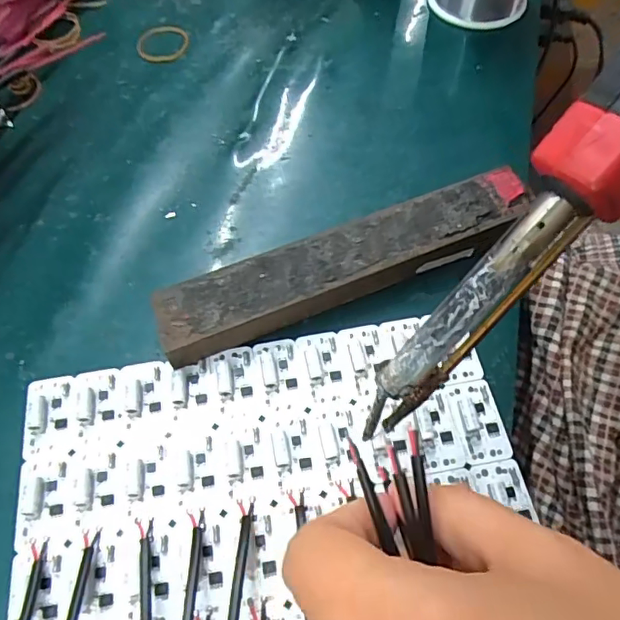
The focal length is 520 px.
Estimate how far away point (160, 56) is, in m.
0.347
